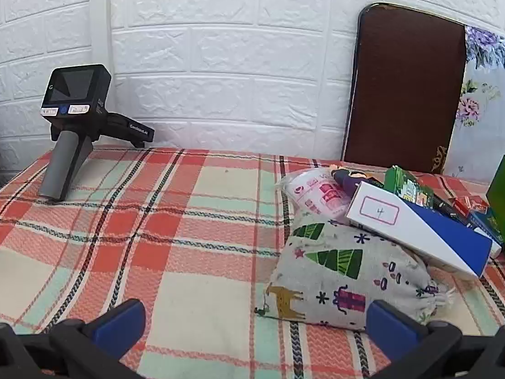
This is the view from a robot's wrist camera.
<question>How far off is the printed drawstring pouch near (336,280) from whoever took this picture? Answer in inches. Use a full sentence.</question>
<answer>The distance between the lens and the printed drawstring pouch near (336,280) is 9.3 in.</answer>
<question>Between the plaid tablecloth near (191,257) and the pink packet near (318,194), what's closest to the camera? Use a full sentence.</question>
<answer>Between the plaid tablecloth near (191,257) and the pink packet near (318,194), the lens is nearest to the plaid tablecloth.</answer>
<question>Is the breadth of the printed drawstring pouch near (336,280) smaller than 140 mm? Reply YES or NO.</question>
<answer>YES</answer>
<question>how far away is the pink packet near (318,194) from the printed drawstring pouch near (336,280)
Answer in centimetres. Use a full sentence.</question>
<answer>A straight line from the printed drawstring pouch near (336,280) to the pink packet near (318,194) would be 13.9 cm long.</answer>
